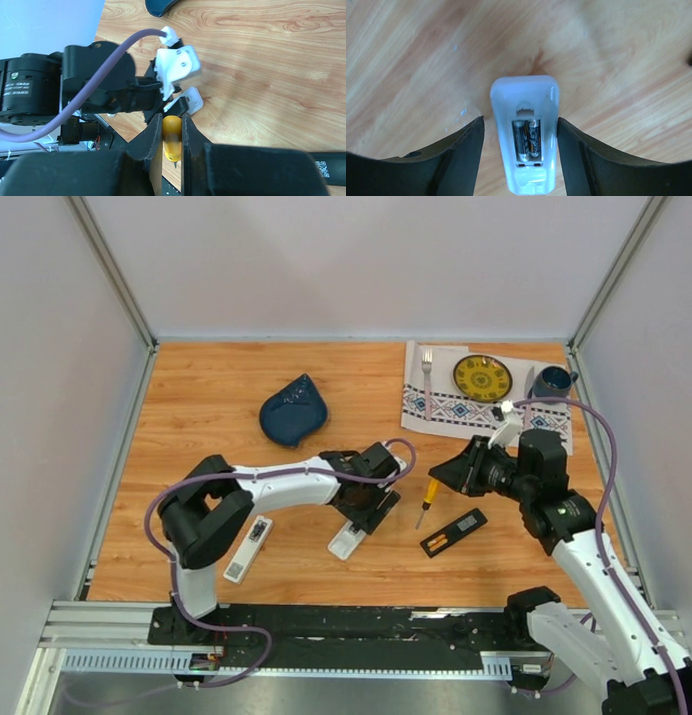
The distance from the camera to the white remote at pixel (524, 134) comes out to 137 mm.
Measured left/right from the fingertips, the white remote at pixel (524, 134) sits 3 mm right.
